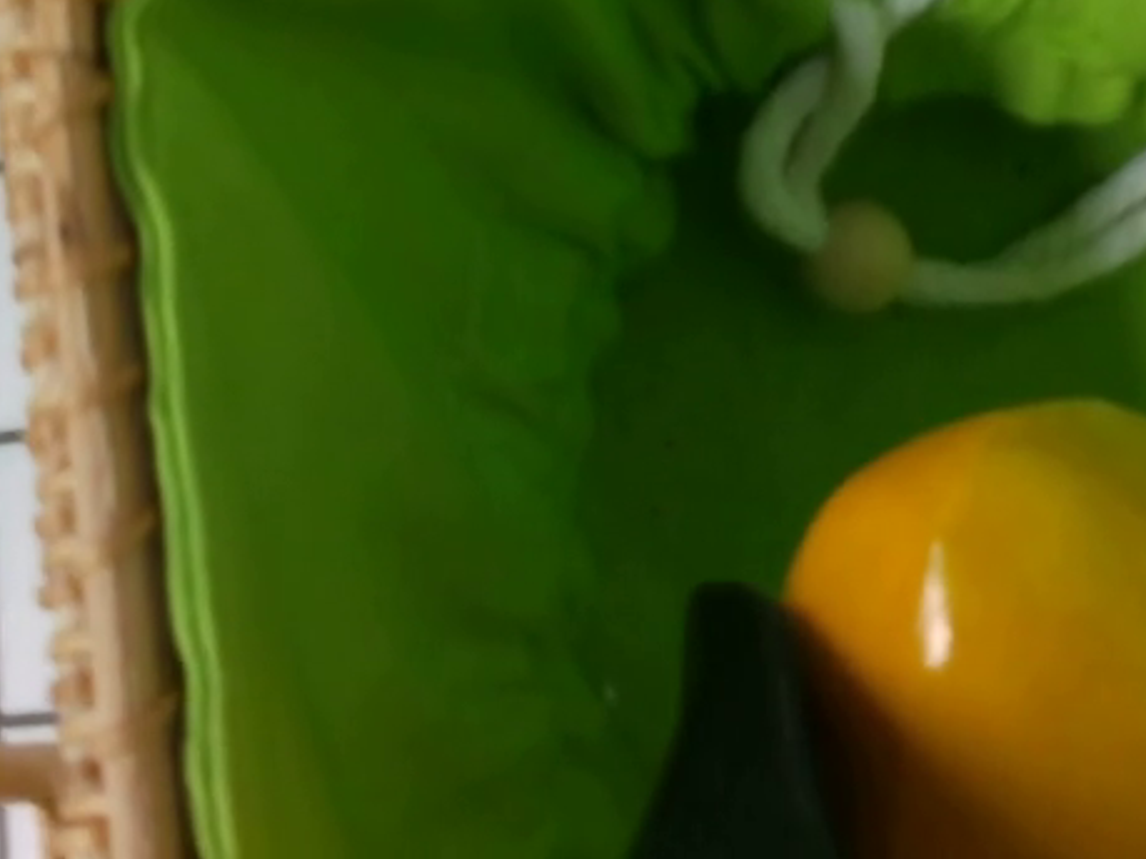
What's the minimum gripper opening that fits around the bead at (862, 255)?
1.3 centimeters
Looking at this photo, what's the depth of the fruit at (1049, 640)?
10.1 centimeters
